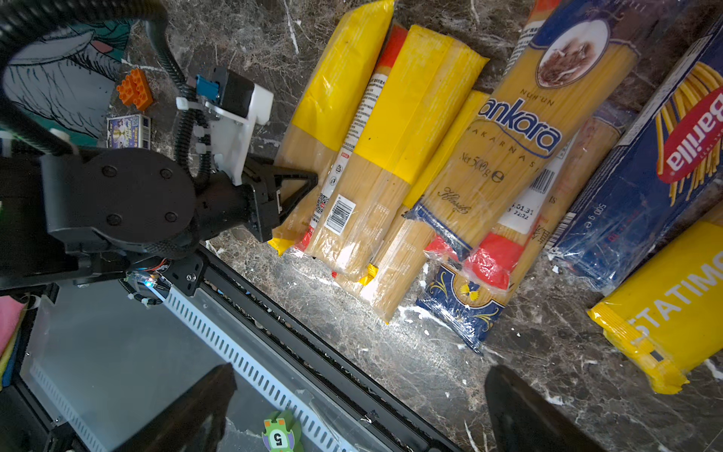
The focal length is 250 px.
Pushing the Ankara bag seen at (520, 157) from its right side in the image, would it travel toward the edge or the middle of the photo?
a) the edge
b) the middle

b

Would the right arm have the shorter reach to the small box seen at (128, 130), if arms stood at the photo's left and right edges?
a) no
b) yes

a

